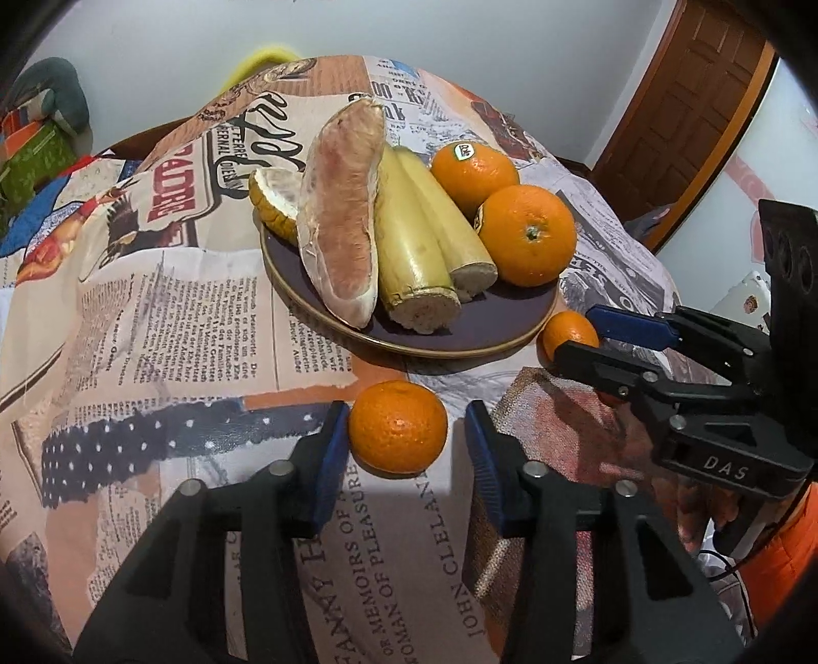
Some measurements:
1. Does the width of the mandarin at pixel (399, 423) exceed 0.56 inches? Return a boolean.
true
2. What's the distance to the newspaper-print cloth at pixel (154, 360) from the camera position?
about 4 inches
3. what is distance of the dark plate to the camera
about 7 inches
